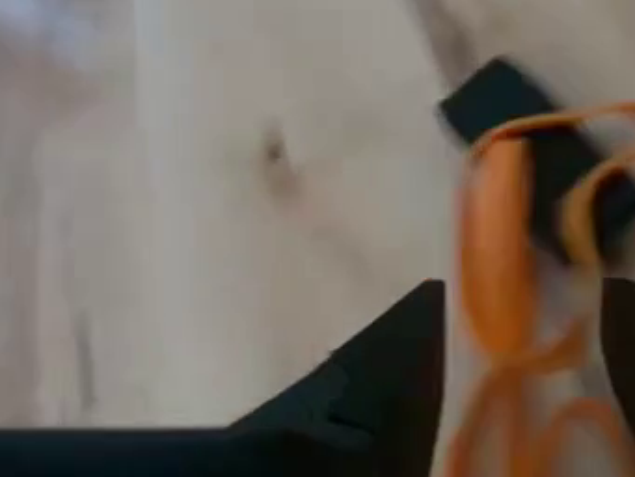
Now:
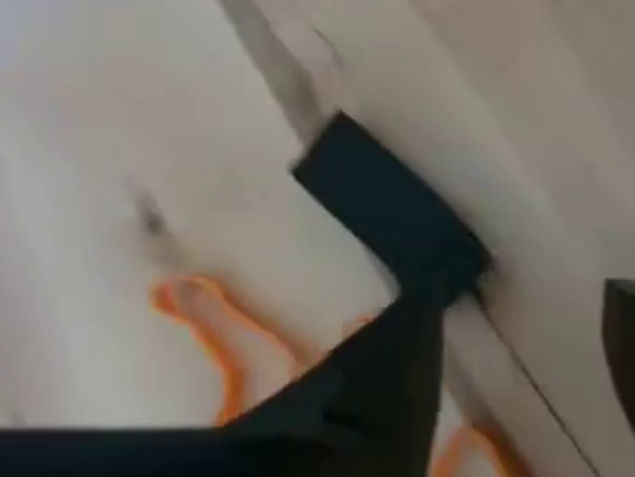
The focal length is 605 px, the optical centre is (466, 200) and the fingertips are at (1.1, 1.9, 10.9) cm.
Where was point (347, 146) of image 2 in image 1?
[500, 85]
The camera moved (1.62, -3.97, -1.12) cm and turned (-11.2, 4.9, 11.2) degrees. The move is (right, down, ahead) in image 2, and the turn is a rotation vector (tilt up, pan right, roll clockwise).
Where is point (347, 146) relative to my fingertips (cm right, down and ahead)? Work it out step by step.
Same point in image 1: (500, 85)
Lens distortion: small
Without the rotation = (500, 85) rotated by (11.2, -4.9, -11.2) degrees = (412, -43)
Disparity in y = -43 - 146 = -189 px
Pixels from centre = -43 - 200 = -243 px
Depth = (focal length * move down - pixels from centre * move ahead) / disparity = (605 * (-3.97) - (-243) * (-1.12)) / (-189) = (-2401.85 - 272.16) / (-189) = -2674.01 / (-189) = 14.1 cm
Right of the camera = (x - centre x) * depth / focal length = (347 - 466) * 14.1 / 605 = -2.8 cm
Down from the camera = (y - centre y) * depth / focal length = (146 - 200) * 14.1 / 605 = -1.3 cm
From the fingertips = (right, down, depth) - fingertips = (-2.8, -1.3, 14.1) - (1.1, 1.9, 10.9) = (-3.9, -3.2, 3.2) cm
If I closed now, would that point be between the fingertips? no
